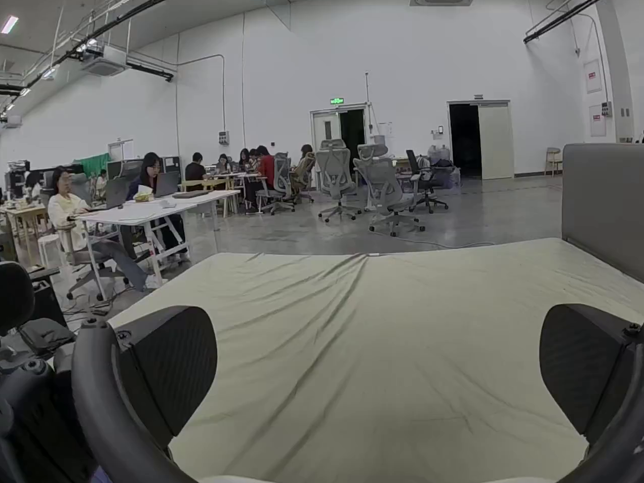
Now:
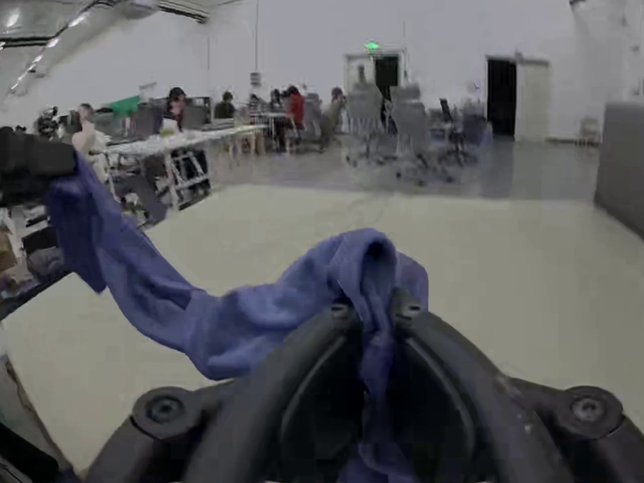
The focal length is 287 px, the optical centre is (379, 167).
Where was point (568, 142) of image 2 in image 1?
[534, 174]
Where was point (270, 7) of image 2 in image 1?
[236, 65]
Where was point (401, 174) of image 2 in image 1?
[374, 228]
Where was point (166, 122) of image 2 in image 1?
[141, 188]
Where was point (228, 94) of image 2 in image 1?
[198, 155]
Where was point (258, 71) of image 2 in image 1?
[226, 130]
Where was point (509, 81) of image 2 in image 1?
[471, 124]
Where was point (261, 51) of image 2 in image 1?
[228, 110]
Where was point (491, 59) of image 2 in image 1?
[452, 105]
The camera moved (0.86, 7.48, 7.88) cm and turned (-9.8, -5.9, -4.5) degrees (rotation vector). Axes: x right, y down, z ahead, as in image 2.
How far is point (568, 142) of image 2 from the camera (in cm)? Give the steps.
Same point in image 1: (534, 174)
Lens distortion: too large to triangulate
Depth ≈ 654.7 cm
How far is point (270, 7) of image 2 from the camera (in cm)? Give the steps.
Same point in image 1: (236, 65)
Lens distortion: too large to triangulate
Depth ≈ 683.3 cm
